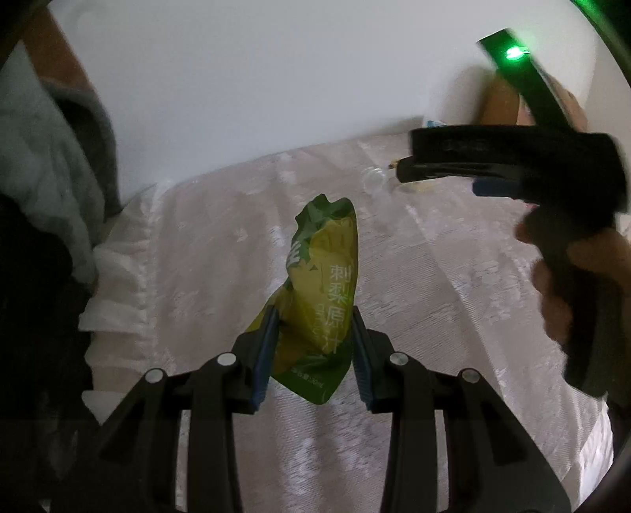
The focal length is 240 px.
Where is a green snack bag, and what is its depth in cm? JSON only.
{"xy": [314, 302], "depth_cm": 10.5}
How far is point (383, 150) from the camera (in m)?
0.34
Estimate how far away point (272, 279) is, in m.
0.21
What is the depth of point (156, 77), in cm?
18.3
